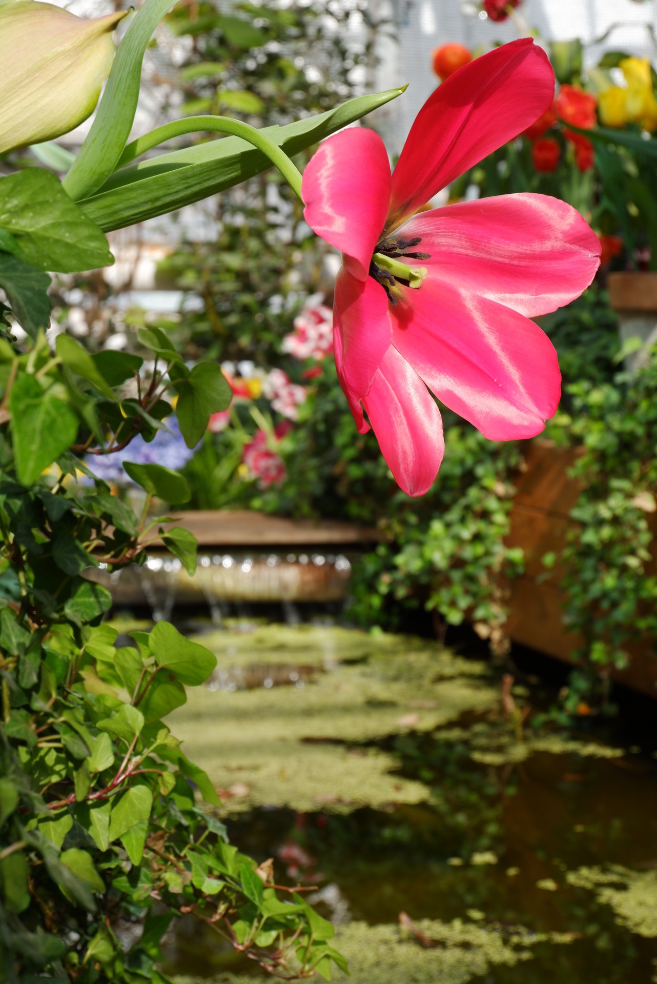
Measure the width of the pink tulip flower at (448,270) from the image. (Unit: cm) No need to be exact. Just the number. 8
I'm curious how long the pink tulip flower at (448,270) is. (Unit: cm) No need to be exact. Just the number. 12
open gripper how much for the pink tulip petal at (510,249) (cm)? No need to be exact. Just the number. 3
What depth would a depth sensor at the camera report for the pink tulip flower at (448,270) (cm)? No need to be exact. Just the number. 41
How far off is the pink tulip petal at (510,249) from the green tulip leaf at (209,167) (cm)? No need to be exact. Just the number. 9
